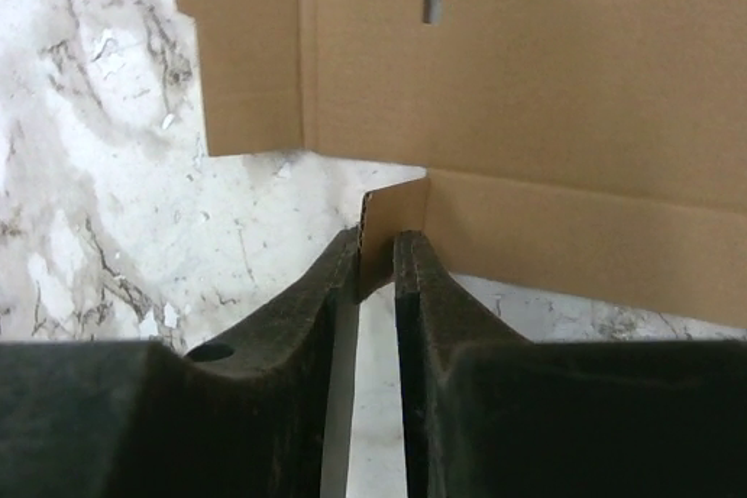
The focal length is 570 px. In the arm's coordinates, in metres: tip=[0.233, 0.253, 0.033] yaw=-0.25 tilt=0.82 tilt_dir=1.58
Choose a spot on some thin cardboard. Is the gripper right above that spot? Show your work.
Thin cardboard: at (629, 107)
Going straight down, the gripper lands at: (399, 224)
Error right in the image ≈ 0.063 m
Error up in the image ≈ 0.034 m
Image right, in the arm's axes = (cos(yaw), sin(yaw)) = (cos(-0.25), sin(-0.25)) = (0.969, -0.247)
Image up, in the arm's axes = (-sin(yaw), cos(yaw)) = (0.247, 0.969)
Move = error right · image right + error up · image up = 0.063 · (0.969, -0.247) + 0.034 · (0.247, 0.969) = (0.069, 0.017) m
New position = tip + move = (0.233, 0.253) + (0.069, 0.017) = (0.302, 0.270) m
Length of the move = √(0.069² + 0.017²) = 0.071 m
Lined up (within 0.02 m)? 0.071 ≥ 0.02, so no
